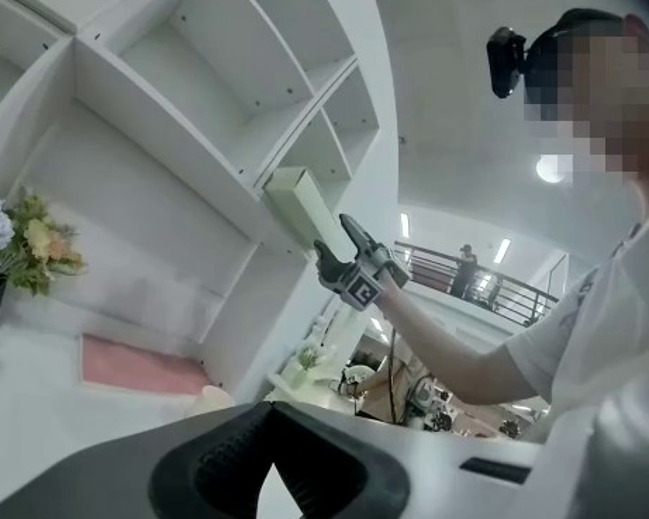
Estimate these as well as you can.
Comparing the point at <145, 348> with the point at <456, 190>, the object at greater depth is the point at <456, 190>.
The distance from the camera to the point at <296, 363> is 42.2 in.
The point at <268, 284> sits 25.8 in from the camera.
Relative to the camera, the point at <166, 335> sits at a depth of 20.2 in.
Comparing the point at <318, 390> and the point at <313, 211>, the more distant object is the point at <318, 390>.
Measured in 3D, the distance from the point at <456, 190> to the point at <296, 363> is 197.0 in.
